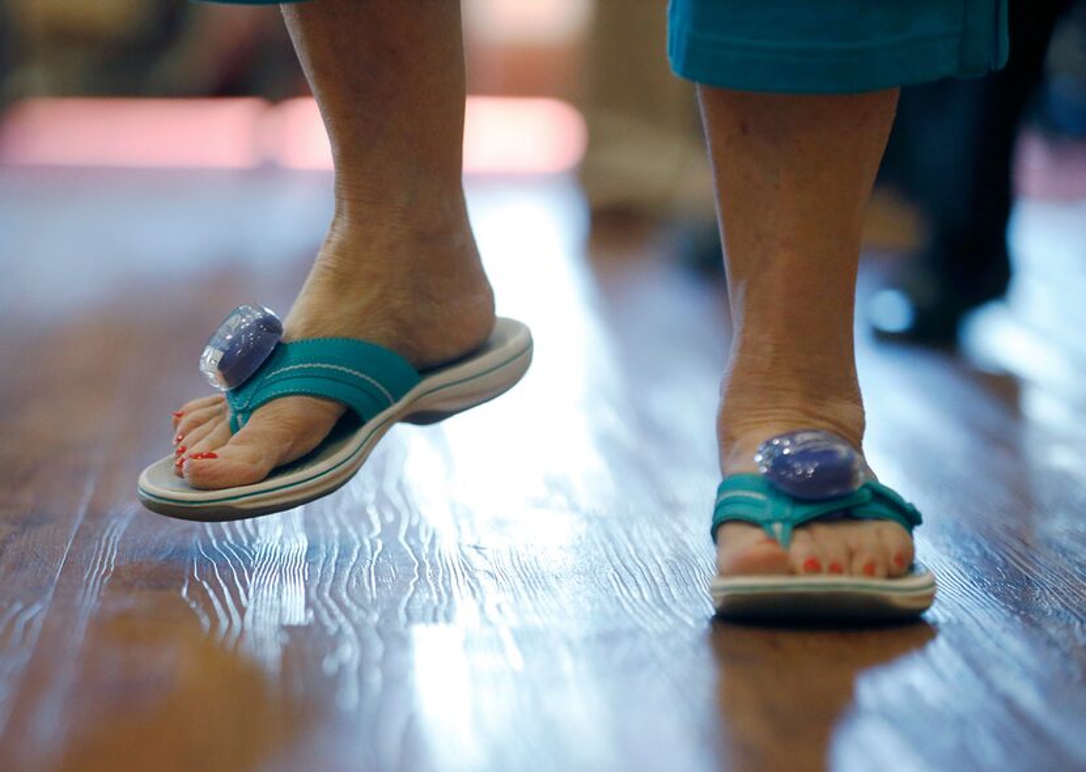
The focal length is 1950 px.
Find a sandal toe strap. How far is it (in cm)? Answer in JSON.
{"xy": [802, 512], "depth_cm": 80.3}
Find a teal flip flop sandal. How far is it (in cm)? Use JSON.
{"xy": [359, 428], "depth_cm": 88.9}
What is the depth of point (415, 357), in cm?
93.0
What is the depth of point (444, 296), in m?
0.937
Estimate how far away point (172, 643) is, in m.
0.776
